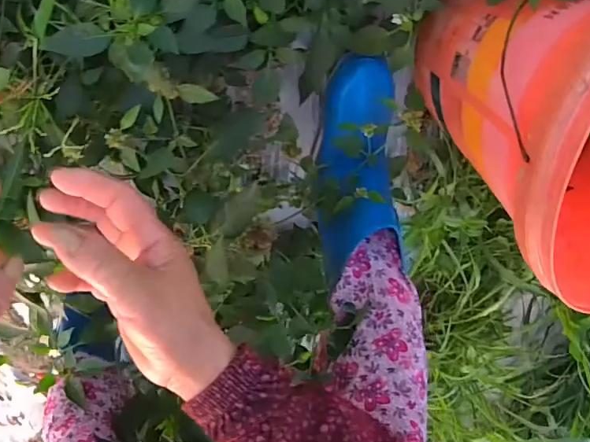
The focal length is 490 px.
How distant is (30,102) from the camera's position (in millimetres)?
357

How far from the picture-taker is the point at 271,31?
45.2 centimetres

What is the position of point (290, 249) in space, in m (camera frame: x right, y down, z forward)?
(-0.006, 0.044, 0.745)

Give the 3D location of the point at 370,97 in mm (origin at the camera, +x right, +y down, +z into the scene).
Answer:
(94, -143, 560)

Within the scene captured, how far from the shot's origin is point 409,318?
0.450 meters

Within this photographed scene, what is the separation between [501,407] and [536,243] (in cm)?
92.5

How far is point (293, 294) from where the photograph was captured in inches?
17.78

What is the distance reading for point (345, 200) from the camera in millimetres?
523

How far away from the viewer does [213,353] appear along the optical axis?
0.865ft

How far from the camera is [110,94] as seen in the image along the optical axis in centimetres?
45.3

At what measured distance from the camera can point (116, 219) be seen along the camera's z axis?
0.274 m

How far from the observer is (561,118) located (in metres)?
0.344

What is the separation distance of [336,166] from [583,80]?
311 mm

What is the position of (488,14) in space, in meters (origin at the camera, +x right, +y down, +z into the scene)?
(0.231, -0.223, 0.480)
